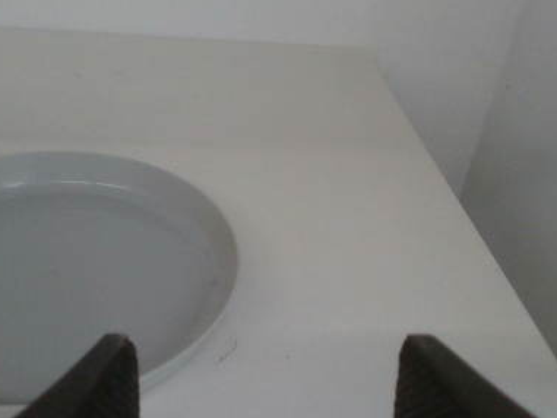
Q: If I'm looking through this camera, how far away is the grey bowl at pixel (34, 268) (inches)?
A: About 13.1 in.
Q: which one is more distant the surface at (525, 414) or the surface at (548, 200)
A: The more distant is the surface at (548, 200).
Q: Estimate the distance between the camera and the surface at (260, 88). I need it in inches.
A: Close to 21.4 in.
